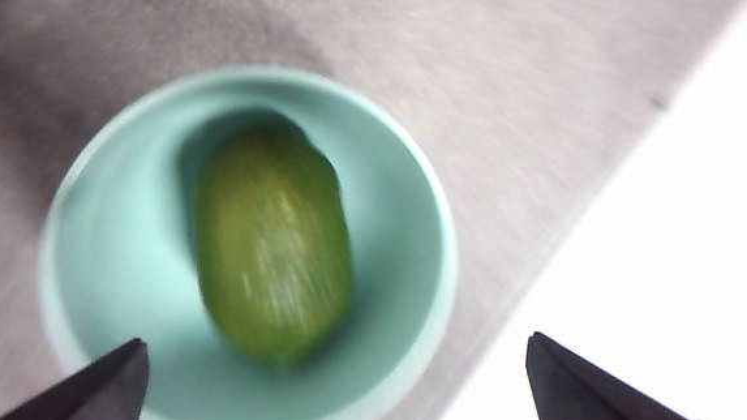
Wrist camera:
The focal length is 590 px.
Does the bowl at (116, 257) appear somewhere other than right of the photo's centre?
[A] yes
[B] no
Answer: [A]
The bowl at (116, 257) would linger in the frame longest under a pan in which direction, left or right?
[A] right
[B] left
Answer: [B]
